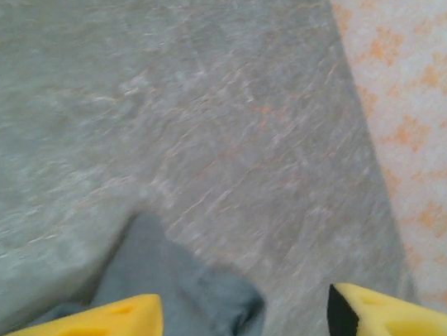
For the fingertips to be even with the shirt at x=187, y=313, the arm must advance 126 millimetres.
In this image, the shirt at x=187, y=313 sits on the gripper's left.
